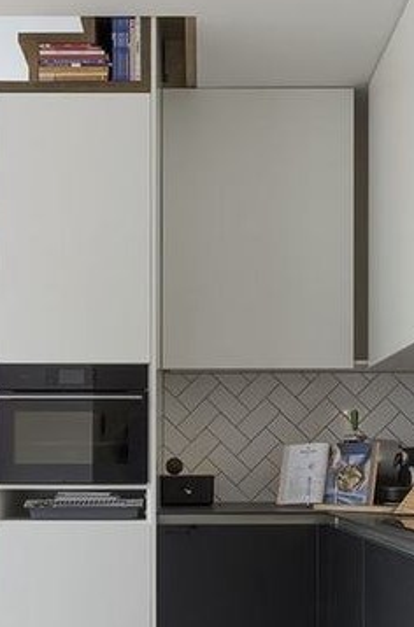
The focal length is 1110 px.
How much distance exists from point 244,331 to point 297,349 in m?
0.21

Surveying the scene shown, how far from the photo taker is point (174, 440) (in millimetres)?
4375

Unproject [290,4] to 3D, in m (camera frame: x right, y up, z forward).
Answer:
(0.26, 0.96, 3.64)

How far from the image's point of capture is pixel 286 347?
4149 millimetres

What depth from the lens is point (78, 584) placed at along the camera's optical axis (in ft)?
11.8

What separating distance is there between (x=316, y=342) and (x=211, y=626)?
45.5 inches

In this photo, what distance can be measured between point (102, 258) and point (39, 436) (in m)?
0.63

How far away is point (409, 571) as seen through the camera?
2.34 metres

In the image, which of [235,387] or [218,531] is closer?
[218,531]

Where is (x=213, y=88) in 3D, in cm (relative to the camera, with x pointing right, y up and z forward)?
(2, 83, 429)

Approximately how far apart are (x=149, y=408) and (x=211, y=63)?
1.28 m

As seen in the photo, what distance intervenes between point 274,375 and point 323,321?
1.17 ft

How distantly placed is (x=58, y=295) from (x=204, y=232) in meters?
0.72

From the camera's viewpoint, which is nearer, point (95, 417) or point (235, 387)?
point (95, 417)

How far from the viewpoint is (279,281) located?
418cm

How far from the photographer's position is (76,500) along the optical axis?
12.1ft

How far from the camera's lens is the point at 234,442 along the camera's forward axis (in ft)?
14.3

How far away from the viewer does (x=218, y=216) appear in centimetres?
420

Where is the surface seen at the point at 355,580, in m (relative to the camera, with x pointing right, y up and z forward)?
(0.42, -0.75, 3.06)

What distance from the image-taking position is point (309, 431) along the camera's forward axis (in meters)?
4.38
